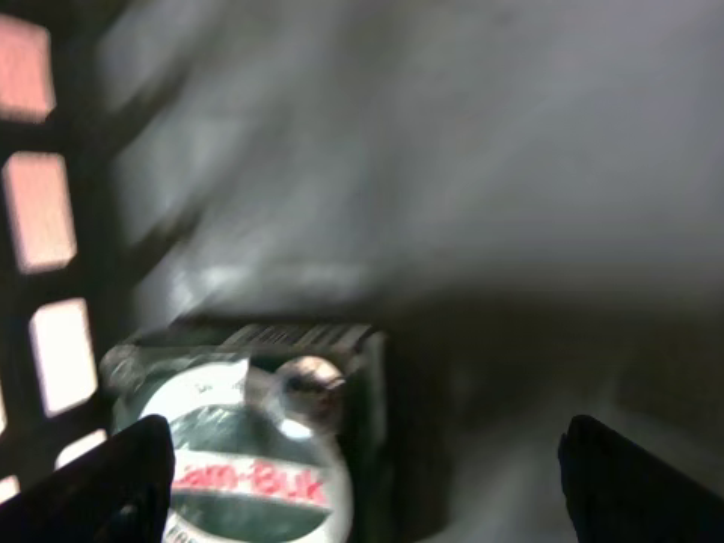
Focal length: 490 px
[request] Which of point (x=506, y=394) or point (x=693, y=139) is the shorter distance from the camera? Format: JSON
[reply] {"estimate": "point (x=693, y=139)"}
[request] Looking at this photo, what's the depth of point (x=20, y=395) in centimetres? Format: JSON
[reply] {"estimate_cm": 10.7}
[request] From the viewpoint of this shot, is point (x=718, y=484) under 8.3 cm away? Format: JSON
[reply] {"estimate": false}
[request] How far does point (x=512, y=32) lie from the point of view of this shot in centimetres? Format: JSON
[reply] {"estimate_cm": 10.5}
